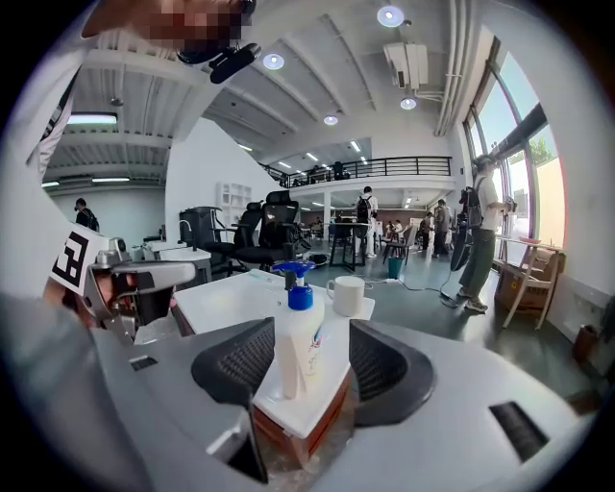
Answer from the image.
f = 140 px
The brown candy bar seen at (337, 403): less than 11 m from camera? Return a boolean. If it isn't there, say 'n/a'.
n/a
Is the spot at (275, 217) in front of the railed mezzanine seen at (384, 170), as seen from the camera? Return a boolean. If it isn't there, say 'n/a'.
True
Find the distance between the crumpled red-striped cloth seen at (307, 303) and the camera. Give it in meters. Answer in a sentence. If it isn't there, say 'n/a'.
n/a
